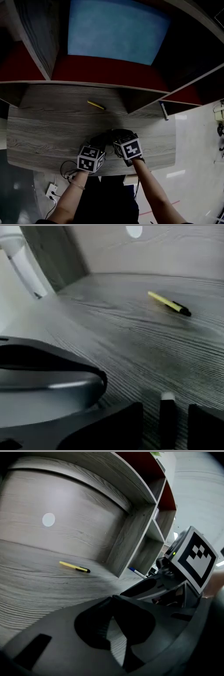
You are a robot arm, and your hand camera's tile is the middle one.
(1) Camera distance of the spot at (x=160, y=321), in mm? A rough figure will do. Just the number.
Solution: 179
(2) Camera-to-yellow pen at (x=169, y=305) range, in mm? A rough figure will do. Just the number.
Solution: 180
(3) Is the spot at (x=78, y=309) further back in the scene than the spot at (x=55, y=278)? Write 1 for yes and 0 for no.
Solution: 0
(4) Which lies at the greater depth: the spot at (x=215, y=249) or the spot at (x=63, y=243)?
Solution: spot at (x=63, y=243)
